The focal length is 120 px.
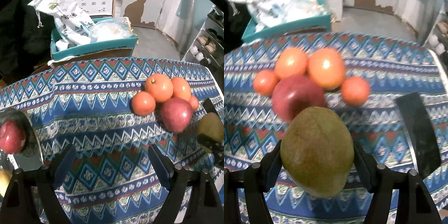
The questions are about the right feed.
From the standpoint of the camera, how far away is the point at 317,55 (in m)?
0.159

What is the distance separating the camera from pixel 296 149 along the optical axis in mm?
81

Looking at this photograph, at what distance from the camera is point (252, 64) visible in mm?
206

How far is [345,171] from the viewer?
0.087 m

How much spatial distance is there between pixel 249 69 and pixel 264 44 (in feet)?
0.242

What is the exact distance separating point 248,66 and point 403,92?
0.340 meters

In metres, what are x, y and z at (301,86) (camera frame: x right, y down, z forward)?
(-0.039, -0.030, 0.132)

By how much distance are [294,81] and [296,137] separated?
7.7cm

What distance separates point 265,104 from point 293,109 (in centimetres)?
9.4

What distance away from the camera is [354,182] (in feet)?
0.495

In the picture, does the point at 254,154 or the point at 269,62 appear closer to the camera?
the point at 254,154

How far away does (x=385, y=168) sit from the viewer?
0.246 ft

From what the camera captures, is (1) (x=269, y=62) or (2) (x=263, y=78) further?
(1) (x=269, y=62)

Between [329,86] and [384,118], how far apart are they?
0.106 m

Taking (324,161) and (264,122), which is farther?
(264,122)

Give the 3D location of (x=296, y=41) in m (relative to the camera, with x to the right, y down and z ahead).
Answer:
(-0.081, -0.158, 0.220)

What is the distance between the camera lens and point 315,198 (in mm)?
133

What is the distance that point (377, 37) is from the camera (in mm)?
231

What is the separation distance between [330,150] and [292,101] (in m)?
0.076

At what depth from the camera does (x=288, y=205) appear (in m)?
0.122

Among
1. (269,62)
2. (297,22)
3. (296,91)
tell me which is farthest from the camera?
(297,22)

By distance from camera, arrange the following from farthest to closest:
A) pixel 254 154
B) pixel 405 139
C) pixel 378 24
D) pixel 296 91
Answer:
pixel 378 24 → pixel 405 139 → pixel 254 154 → pixel 296 91

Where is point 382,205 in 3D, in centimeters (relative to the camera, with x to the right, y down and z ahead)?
(2.7, 4.8, 4.5)
